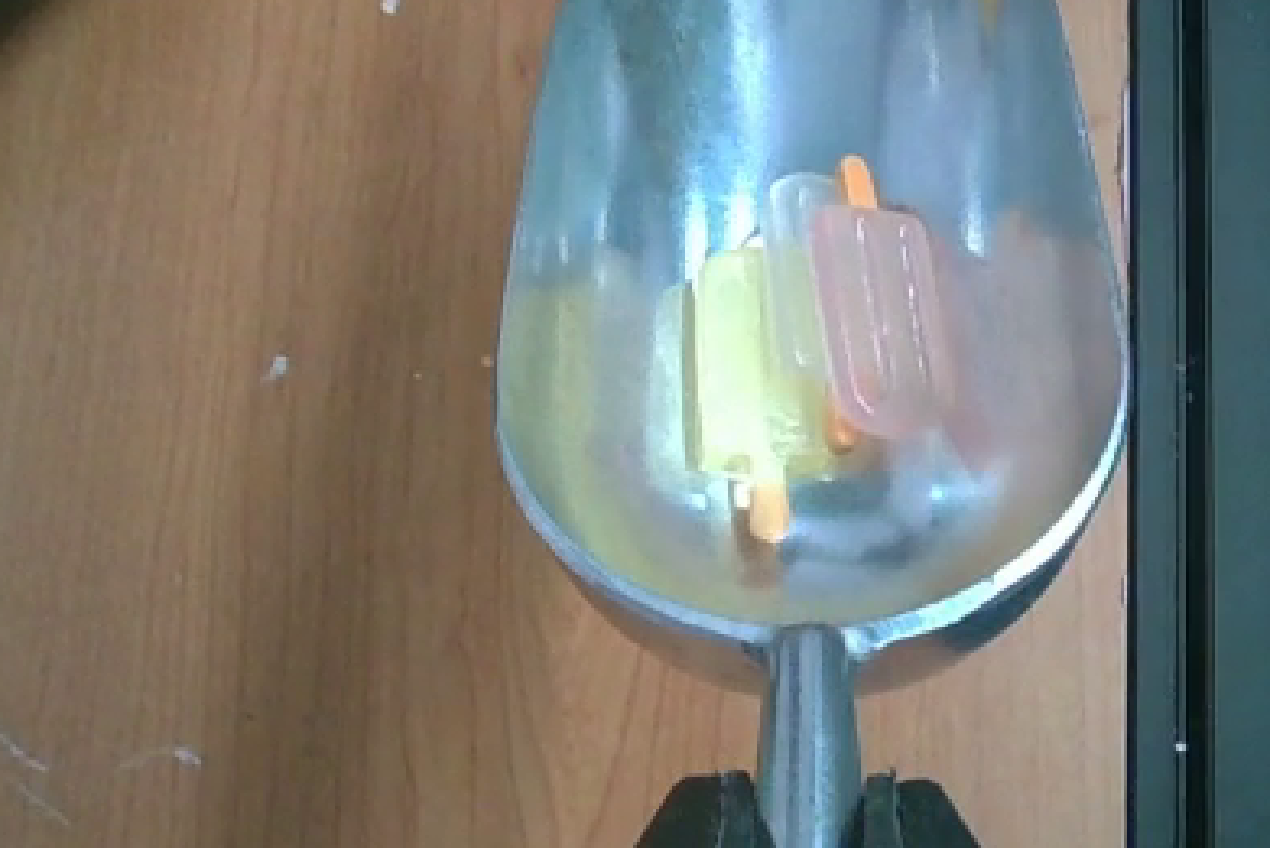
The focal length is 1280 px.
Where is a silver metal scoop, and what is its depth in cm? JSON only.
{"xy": [732, 53], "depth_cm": 13.7}
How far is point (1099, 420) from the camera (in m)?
0.111
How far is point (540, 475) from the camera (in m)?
0.109
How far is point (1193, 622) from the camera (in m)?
0.301
